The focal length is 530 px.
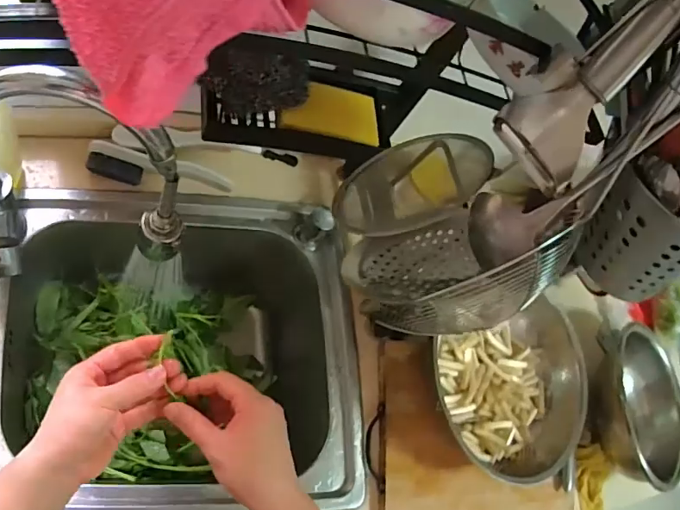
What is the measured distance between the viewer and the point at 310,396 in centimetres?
70.0

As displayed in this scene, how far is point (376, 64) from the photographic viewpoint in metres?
0.60

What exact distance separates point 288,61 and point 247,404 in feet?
1.16

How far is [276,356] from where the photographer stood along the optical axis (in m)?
0.80

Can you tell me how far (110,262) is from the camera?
779mm

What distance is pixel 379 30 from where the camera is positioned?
272 mm

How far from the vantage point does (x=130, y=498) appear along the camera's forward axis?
492 millimetres

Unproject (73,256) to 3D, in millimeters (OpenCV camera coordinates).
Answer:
(-401, -6, 736)

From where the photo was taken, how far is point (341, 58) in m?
0.58

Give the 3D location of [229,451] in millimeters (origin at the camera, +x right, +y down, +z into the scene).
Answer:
(-81, 151, 383)

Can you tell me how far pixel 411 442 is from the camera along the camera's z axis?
666 millimetres

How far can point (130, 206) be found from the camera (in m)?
0.66

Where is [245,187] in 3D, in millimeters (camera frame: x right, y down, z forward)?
(-128, -95, 731)
